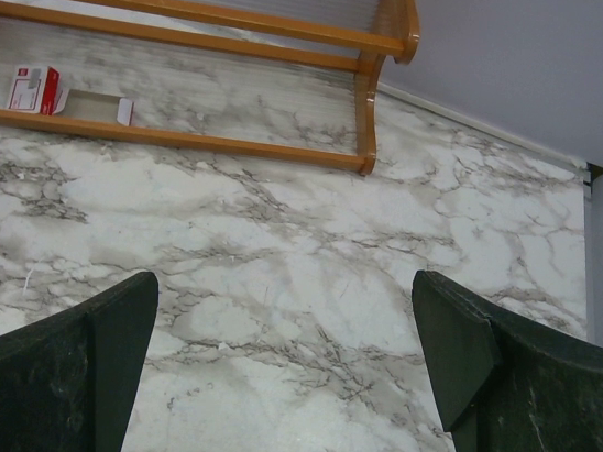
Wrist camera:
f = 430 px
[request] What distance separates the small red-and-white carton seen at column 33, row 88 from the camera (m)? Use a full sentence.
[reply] Looking through the camera, the small red-and-white carton seen at column 33, row 88 is about 0.481 m away.
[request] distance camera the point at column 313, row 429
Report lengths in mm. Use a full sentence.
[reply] Measured from the camera, the point at column 313, row 429 is 387 mm away.
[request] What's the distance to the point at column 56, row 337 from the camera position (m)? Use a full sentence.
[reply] In camera coordinates, the point at column 56, row 337 has a depth of 0.089 m.
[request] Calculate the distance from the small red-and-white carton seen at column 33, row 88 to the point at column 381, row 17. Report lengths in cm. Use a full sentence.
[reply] Between the small red-and-white carton seen at column 33, row 88 and the point at column 381, row 17, the distance is 40.0 cm.
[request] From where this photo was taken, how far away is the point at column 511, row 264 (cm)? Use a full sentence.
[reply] The point at column 511, row 264 appears at a camera distance of 51.0 cm.
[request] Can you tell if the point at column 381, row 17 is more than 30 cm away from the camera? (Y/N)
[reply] Y
